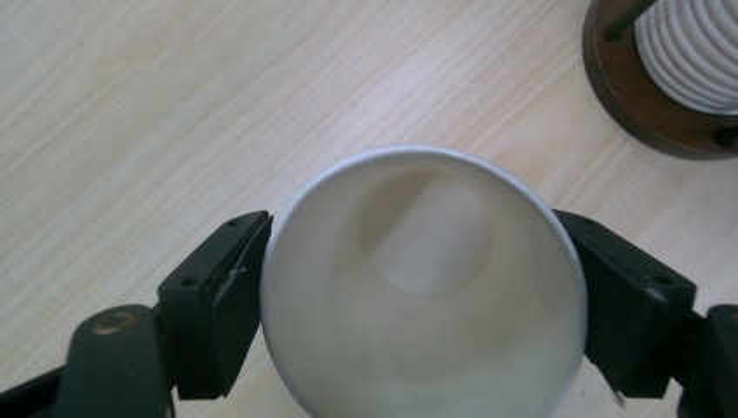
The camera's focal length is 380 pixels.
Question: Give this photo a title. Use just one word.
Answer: Cup

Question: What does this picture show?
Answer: A black gripper has its fingers on either side of an empty white cup above a pale wood-grain surface, with a ribbed white object on a round brown base at the top right.

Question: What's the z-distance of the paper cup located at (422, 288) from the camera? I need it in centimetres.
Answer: ~13.4 cm

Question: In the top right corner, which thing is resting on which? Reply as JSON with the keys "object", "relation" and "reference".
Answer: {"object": "ribbed white object", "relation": "on", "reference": "round brown base"}

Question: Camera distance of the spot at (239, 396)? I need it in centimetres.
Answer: ~16.3 cm

